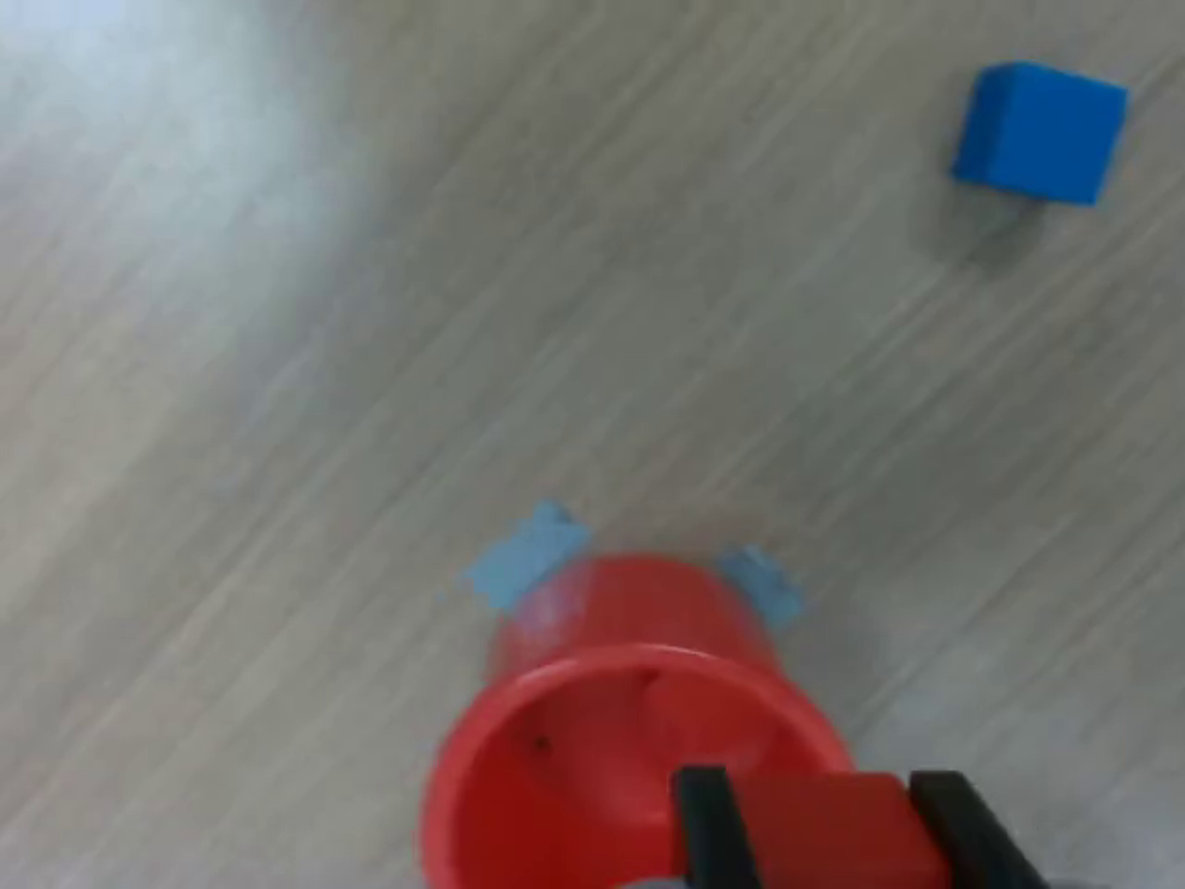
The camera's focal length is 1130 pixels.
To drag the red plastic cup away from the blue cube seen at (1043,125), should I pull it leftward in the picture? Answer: Yes
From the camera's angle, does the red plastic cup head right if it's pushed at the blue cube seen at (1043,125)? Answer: Yes
